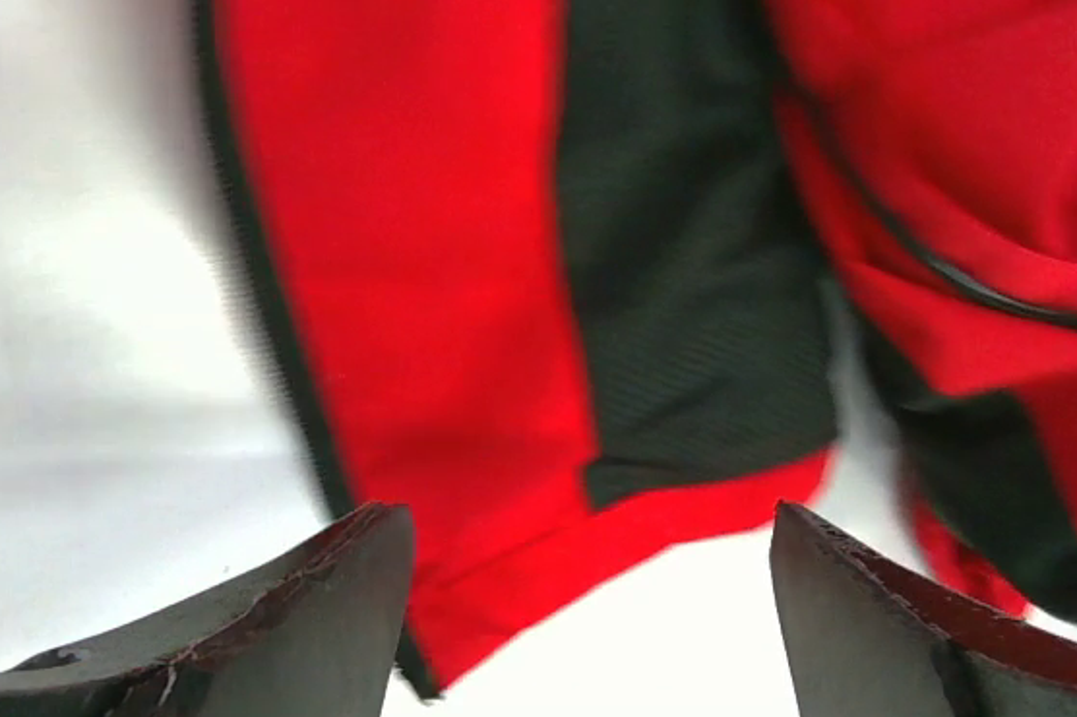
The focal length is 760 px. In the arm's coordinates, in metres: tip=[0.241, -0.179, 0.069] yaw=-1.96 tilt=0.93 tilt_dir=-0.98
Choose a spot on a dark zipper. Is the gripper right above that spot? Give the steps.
Dark zipper: pixel (262, 293)
Spot straight below the gripper: (480, 479)
Gap right in the picture ≈ -0.049 m
Gap up in the picture ≈ 0.044 m
Picture right, in the arm's axes = (cos(yaw), sin(yaw)) = (cos(-1.96), sin(-1.96)) = (-0.379, -0.925)
Picture up, in the arm's axes = (-sin(yaw), cos(yaw)) = (0.925, -0.379)
Move = gap right * picture right + gap up * picture up = -0.049 * (-0.379, -0.925) + 0.044 * (0.925, -0.379) = (0.059, 0.029) m
Goal = tip + move = (0.241, -0.179) + (0.059, 0.029) = (0.300, -0.150) m
Distance to move = sqrt(0.059^2 + 0.029^2) = 0.066 m
Lined up (within 0.02 m)? 0.066 >= 0.02, so no
